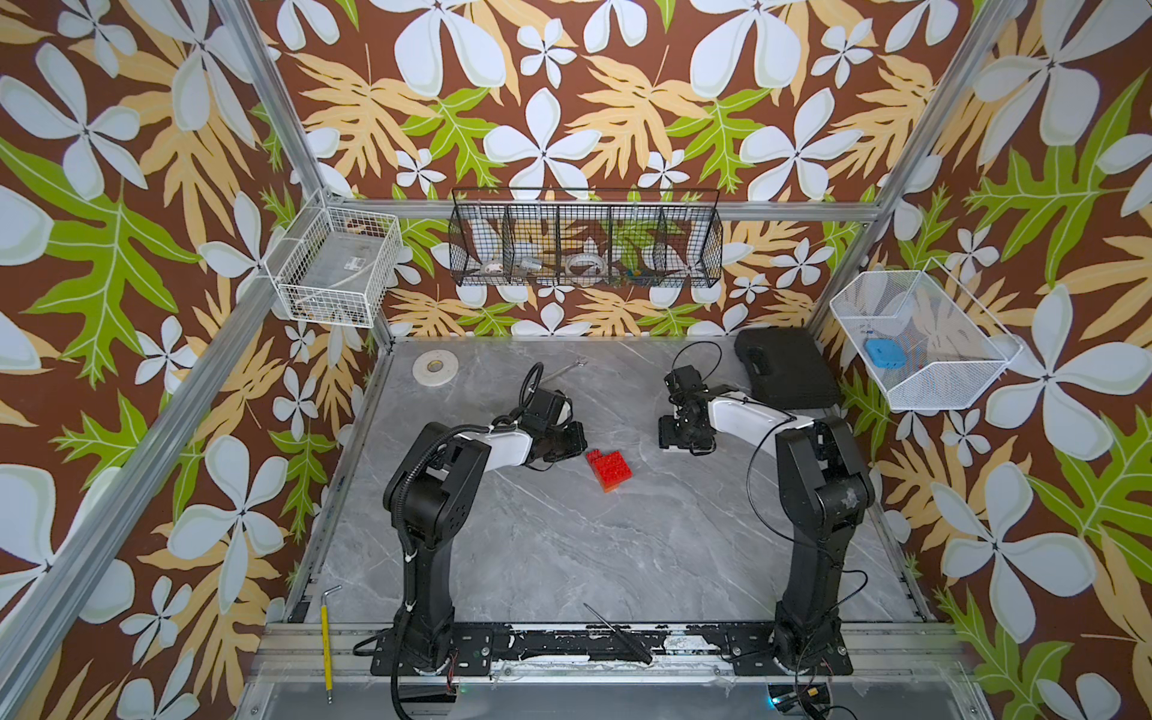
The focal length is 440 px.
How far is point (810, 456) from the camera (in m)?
0.54
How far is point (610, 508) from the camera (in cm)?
92.5
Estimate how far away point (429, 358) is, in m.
1.18
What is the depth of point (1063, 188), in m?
0.60
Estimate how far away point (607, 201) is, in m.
0.95
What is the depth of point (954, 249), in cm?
77.2
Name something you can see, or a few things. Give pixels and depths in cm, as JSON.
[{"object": "red long lego brick", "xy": [610, 469], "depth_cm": 94.3}, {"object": "black plastic case", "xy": [787, 368], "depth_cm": 109.6}, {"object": "metal combination wrench", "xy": [578, 363], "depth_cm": 118.6}, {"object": "black wire basket", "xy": [560, 237], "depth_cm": 98.6}, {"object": "blue object in basket", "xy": [885, 353], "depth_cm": 83.5}, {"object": "white tape roll", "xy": [434, 367], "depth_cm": 115.7}]
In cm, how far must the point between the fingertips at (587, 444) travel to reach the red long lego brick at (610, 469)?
9.0
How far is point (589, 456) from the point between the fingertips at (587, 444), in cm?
3.2
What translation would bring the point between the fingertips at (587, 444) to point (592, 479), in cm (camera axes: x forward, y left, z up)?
-4.5, -1.1, -7.0
